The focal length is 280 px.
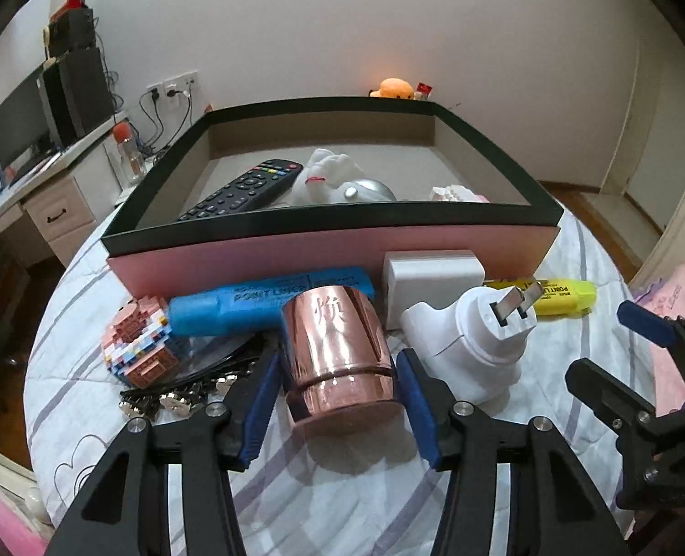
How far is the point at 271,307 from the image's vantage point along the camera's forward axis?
0.404ft

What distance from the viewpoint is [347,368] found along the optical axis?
0.299ft

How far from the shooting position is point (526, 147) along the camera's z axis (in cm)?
145.0

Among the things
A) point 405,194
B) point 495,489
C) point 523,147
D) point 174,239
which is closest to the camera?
point 495,489

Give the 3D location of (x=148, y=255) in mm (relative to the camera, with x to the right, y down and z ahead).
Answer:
(-101, -12, 120)

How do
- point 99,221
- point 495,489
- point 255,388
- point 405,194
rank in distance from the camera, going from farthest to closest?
1. point 99,221
2. point 405,194
3. point 255,388
4. point 495,489

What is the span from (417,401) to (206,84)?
1301mm

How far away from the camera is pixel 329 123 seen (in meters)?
0.289

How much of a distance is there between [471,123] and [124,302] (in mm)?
1696

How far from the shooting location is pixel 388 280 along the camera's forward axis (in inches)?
5.13

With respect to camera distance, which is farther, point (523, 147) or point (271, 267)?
point (523, 147)

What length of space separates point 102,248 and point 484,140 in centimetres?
36.0

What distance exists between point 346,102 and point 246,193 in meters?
0.177

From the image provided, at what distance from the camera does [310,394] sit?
0.293 feet

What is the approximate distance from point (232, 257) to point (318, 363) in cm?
7.0

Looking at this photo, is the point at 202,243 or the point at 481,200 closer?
the point at 202,243

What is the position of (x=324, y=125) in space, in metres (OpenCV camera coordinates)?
(-0.020, -0.176, 0.289)

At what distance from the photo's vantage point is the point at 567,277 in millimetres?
168

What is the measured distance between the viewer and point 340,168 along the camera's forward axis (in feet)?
0.525

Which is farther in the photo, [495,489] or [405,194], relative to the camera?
[405,194]

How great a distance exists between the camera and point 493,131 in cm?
133.7

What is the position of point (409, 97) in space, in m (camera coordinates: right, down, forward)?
(0.279, -0.745, 0.957)

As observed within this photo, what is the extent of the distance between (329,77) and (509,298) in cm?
126.9
